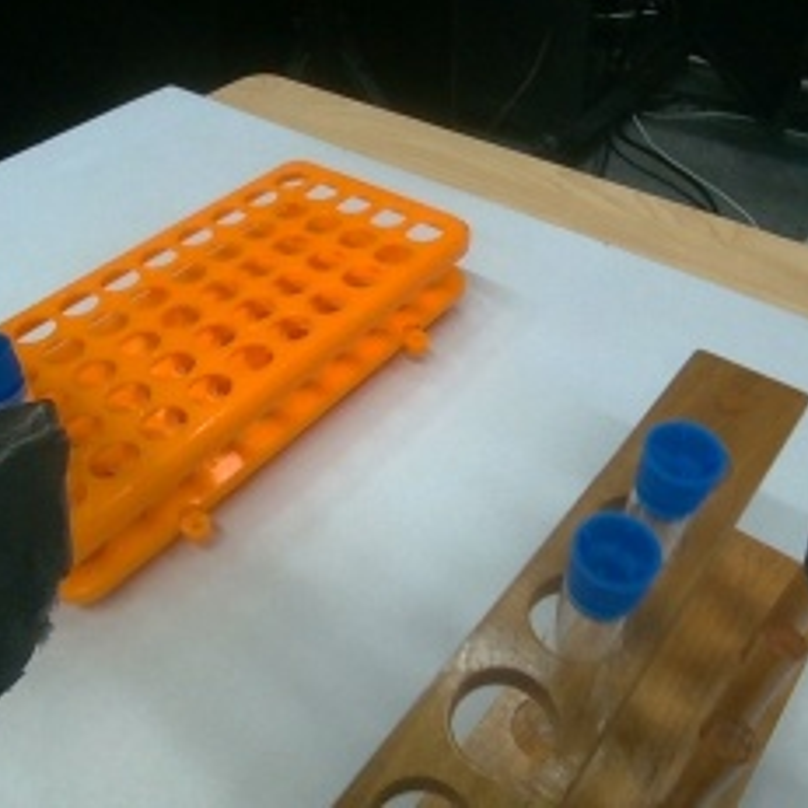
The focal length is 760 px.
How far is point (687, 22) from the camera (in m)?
1.900
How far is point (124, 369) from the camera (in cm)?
30.4
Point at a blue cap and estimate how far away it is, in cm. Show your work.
Pixel: (613, 564)
Edges: (586, 614), (633, 520)
Size in pixels = sqrt((633 - 586)**2 + (614 - 520)**2) = 105 px
Real size ~ 2.0 cm
Depth = focal length * real size / size in pixels = 760 * 2.0 / 105 = 14.5 cm
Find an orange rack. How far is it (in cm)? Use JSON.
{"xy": [194, 351], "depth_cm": 30.8}
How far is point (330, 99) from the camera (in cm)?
64.1
